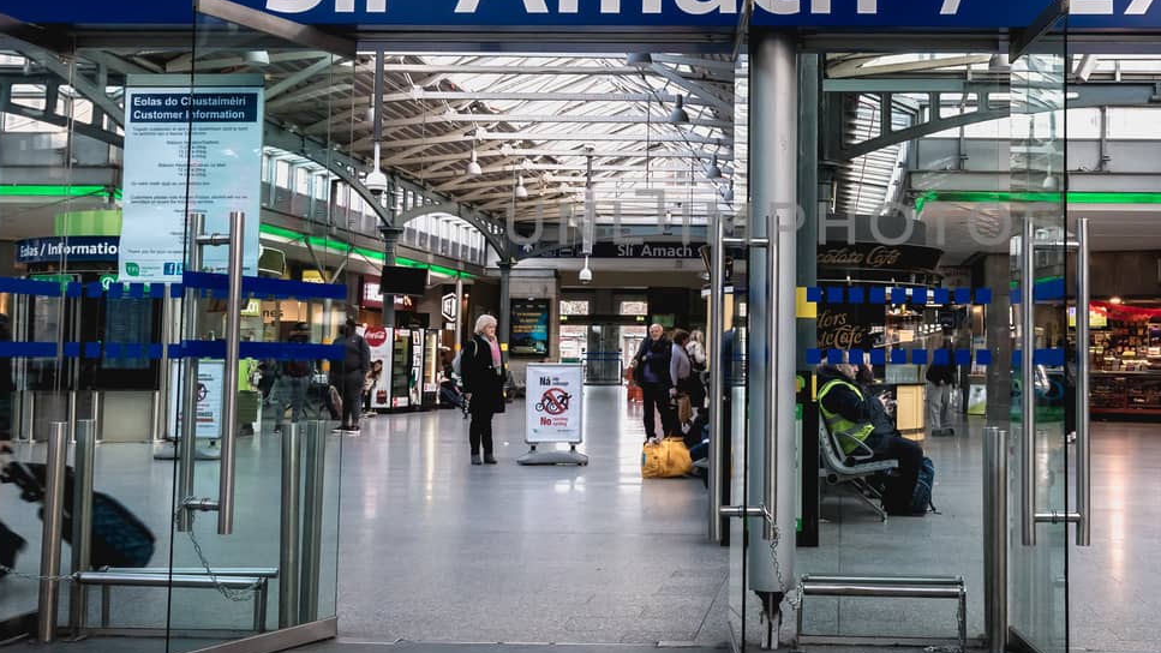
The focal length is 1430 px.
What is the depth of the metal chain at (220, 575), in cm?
479.1
